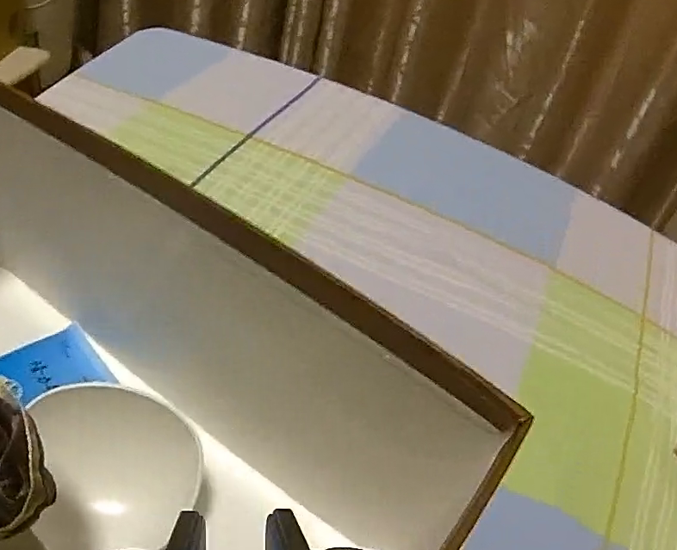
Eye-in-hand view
[request] Under 1.1 meters from the camera, the point at (124, 30)?
[reply] no
[request] Depth estimate for the point at (586, 74), please.
[reply] 1.25 meters
[request] Identify whichever of the point at (626, 264) and the point at (369, 85) lies farther from the camera.
[reply] the point at (369, 85)
[request] How far is the point at (356, 21) from me, looking through this camera?
[reply] 1.32 meters
[request] what depth is the point at (90, 352) at
[reply] 0.27 meters
[request] Estimate depth: the point at (47, 119).
[reply] 0.21 meters
[request] What is the distance between the point at (356, 21) and the point at (90, 352), measured point to point?
[reply] 1.22 meters
